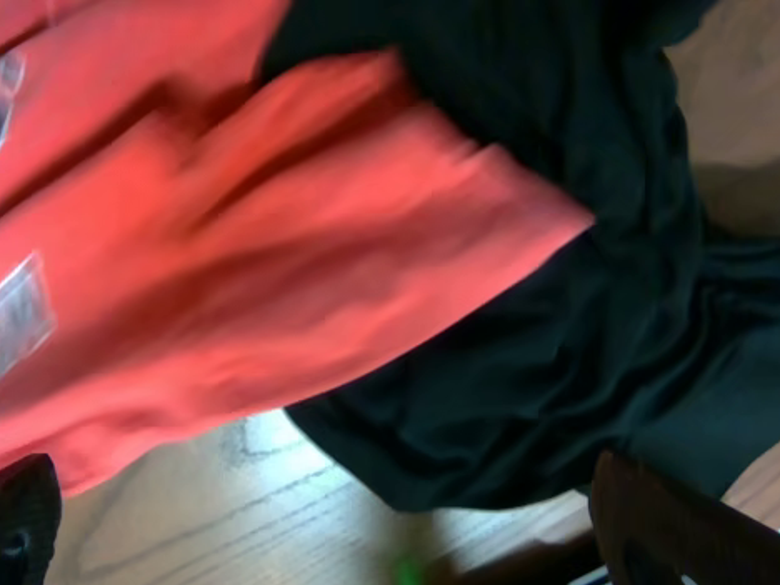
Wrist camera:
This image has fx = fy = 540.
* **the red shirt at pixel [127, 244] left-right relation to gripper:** Left.
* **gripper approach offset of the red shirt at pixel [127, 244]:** 7.5 in.
